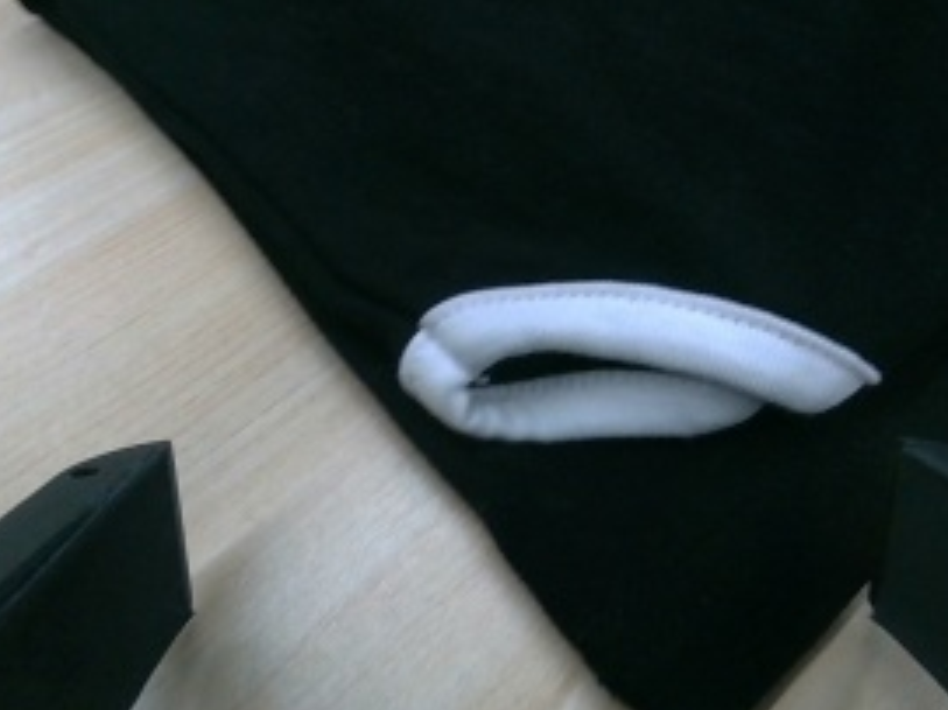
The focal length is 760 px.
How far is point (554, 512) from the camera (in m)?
0.10
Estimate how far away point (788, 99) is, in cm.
16.0
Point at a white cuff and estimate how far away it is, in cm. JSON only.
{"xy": [627, 361], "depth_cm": 10.3}
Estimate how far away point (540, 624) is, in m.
0.10
